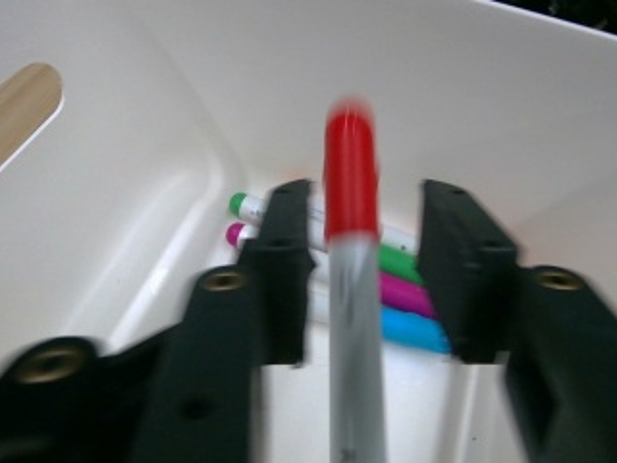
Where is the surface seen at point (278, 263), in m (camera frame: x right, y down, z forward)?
(-0.006, 0.006, 0.085)

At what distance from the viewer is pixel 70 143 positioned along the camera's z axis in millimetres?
202

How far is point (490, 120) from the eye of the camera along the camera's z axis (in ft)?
0.57

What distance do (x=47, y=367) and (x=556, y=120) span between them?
0.18 m

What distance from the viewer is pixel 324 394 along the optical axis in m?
0.22

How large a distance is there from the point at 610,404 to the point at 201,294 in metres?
0.06

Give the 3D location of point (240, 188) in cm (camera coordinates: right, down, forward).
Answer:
(-4.3, -2.7, 27.0)

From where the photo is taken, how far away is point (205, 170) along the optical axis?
10.61 inches

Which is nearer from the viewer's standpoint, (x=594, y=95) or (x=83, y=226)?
(x=594, y=95)

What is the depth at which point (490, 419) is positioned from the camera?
0.20m

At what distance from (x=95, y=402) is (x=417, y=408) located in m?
0.18

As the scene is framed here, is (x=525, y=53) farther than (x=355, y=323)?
Yes

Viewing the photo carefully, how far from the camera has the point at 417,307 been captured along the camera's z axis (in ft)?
0.74

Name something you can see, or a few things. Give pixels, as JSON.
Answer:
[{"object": "red-capped grey marker", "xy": [351, 290]}]

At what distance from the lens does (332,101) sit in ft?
0.66

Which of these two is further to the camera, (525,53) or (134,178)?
(134,178)

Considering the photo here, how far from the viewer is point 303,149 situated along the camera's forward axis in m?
0.23

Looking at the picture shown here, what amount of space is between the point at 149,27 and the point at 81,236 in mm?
108
